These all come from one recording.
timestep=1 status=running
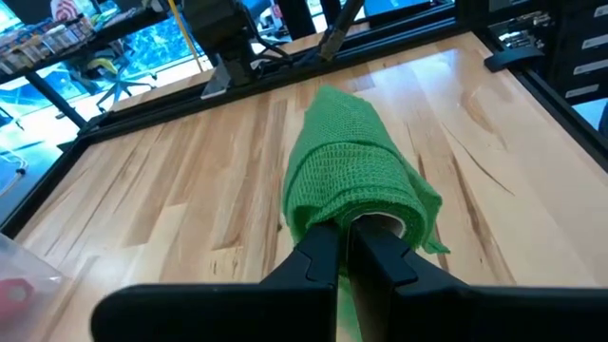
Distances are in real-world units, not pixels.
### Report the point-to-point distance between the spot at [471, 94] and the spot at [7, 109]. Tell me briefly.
Just about 199.2 inches.

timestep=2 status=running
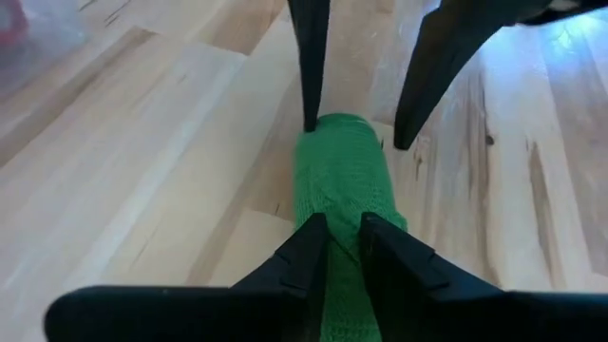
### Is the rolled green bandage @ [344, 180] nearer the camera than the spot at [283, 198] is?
yes

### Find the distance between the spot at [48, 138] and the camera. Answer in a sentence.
Its depth is about 6.0 inches.

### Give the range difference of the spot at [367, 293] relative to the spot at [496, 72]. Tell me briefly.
Looks like -5.6 inches.

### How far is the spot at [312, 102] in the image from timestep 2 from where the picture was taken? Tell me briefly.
Roughly 5.6 inches.

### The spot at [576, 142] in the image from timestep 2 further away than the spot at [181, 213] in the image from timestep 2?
yes

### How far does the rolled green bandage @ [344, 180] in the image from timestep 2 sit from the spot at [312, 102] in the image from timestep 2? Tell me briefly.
Straight line: 1.7 inches.

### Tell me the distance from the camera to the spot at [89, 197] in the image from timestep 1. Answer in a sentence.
The camera is 19.0 inches from the spot at [89, 197] in the image from timestep 1.

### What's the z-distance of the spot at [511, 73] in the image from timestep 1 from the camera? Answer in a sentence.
It's about 14.2 inches away.

